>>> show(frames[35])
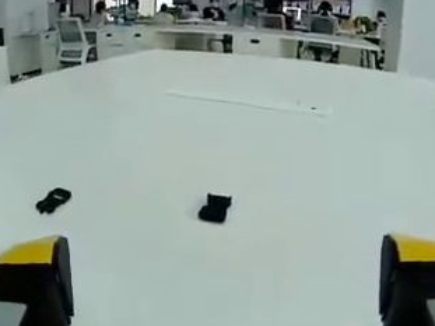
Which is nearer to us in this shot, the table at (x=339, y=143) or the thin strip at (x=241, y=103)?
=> The table
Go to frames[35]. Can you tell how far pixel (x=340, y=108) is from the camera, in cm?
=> 47.8 cm
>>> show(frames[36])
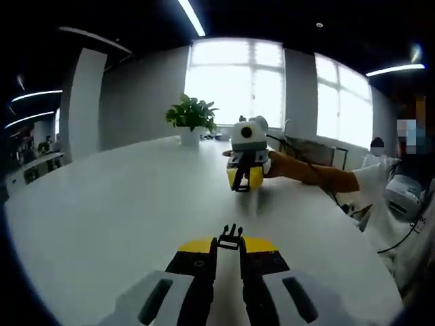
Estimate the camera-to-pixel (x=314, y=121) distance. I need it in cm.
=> 202.4 cm
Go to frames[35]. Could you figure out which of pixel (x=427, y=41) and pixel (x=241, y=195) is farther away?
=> Pixel (x=427, y=41)
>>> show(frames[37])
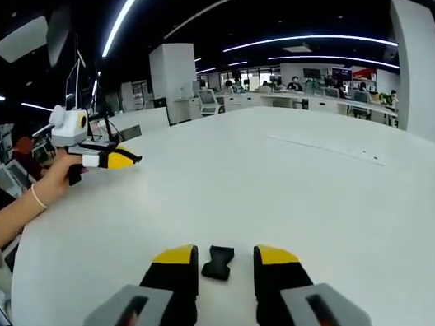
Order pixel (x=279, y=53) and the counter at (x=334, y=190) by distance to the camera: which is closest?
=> The counter at (x=334, y=190)
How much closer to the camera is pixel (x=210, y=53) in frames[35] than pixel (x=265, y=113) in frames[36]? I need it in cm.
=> 114.6 cm
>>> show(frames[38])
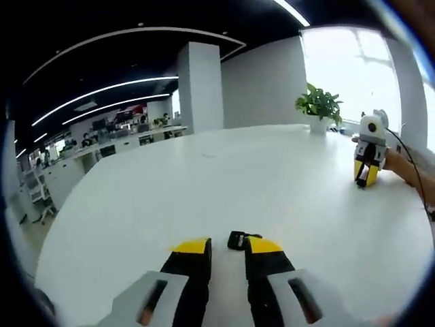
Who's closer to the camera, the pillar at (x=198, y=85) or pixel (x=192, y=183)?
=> Pixel (x=192, y=183)
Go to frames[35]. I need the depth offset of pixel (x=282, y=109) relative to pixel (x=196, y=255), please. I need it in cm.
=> 26.9 cm
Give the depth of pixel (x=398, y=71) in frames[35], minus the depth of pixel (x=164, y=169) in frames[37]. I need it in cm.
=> 178.8 cm
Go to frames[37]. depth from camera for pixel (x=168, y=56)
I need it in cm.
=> 395.3 cm
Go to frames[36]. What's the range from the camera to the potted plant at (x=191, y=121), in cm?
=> 87.2 cm
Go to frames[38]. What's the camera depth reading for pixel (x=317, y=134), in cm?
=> 78.0 cm
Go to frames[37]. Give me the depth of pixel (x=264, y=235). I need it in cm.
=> 14.0 cm
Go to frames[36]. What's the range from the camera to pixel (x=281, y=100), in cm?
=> 209.5 cm
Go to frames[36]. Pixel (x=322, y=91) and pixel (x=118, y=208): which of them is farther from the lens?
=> Pixel (x=322, y=91)
